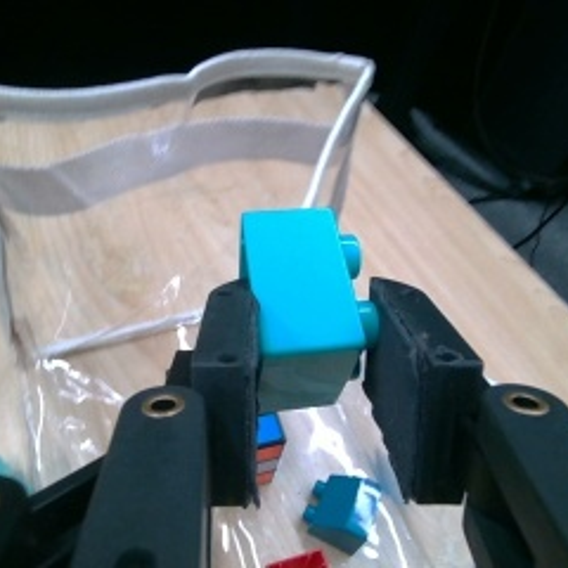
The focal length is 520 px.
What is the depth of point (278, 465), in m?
0.287
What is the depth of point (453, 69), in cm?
154.6
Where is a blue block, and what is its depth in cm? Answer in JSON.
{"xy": [299, 268], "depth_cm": 8.9}
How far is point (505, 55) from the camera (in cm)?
142.6
